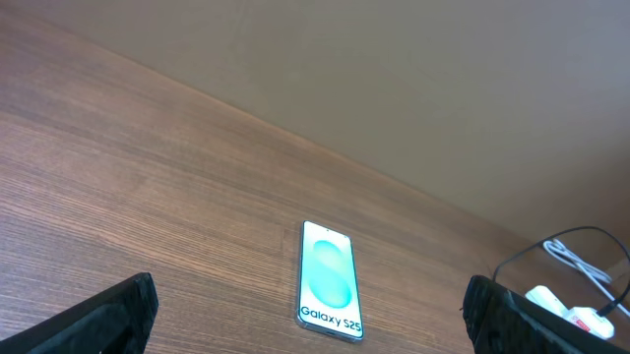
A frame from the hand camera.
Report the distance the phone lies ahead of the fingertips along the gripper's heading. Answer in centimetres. 15.6 cm
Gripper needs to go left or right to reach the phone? right
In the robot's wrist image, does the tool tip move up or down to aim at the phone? down
